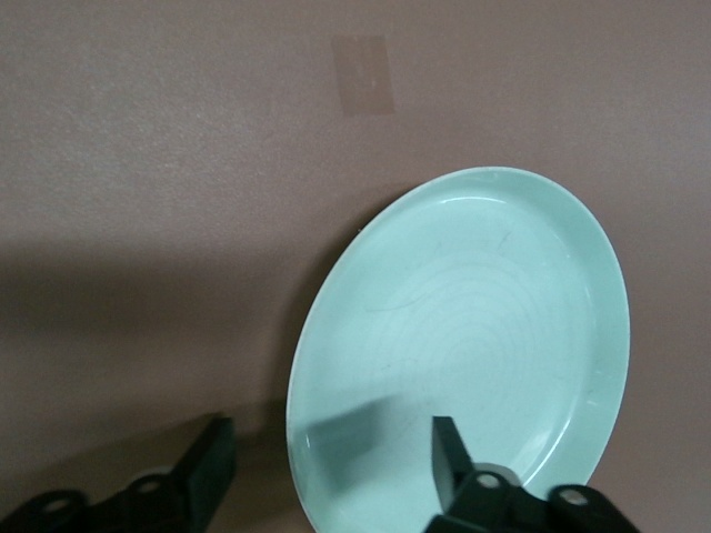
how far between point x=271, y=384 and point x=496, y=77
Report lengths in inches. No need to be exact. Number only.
6
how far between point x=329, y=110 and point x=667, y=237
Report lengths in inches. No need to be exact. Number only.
9
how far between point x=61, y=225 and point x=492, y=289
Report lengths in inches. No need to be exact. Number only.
7
